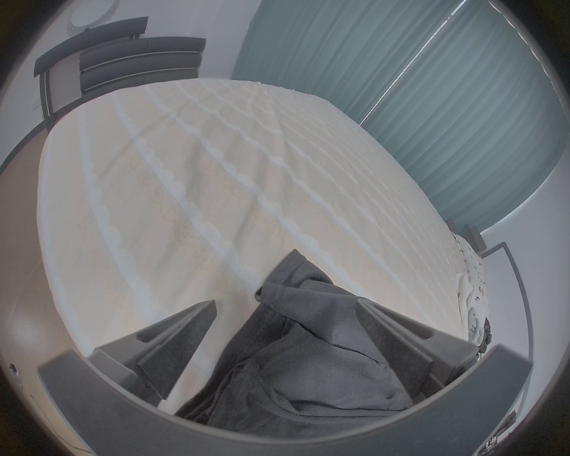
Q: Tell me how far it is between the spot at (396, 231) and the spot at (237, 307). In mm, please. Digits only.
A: 366
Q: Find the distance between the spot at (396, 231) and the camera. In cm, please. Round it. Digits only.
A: 31
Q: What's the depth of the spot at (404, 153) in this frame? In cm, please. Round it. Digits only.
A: 109
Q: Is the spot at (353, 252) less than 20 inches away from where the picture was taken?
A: Yes
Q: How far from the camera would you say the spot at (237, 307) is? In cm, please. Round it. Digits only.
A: 12
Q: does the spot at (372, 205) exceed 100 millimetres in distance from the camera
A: Yes
